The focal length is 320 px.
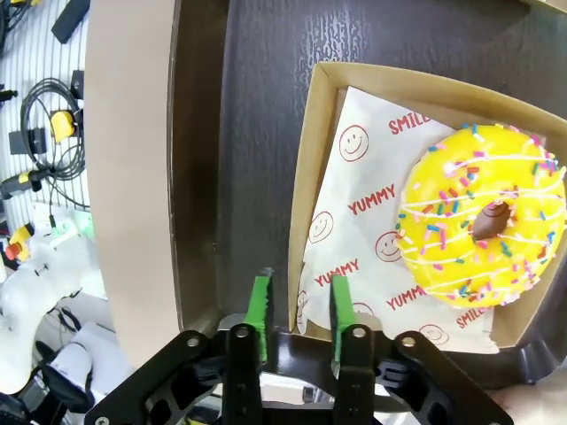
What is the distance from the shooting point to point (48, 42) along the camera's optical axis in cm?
50.0

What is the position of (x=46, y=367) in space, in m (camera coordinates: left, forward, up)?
(1.493, 1.465, -0.928)

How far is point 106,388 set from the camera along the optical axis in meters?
1.53

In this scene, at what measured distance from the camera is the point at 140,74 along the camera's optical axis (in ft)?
1.21

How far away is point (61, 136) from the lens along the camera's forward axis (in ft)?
1.77

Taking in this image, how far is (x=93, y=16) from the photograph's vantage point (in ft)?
1.12

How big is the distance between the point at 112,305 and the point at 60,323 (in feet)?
6.73

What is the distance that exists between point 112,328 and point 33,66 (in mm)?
1911

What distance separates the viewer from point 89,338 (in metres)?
1.81

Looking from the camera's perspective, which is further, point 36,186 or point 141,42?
point 36,186

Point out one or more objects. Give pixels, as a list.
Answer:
- cardboard box (321,142)
- yellow sprinkled donut (483,216)

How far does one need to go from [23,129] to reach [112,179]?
1.354 feet

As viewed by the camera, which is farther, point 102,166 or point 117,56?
point 102,166

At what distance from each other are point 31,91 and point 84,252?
0.40 m

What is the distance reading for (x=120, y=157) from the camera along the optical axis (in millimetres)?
418

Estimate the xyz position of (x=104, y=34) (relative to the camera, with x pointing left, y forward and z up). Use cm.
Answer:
(25.5, 35.1, 26.1)

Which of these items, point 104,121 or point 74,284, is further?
point 74,284

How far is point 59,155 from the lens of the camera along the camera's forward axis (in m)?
0.59
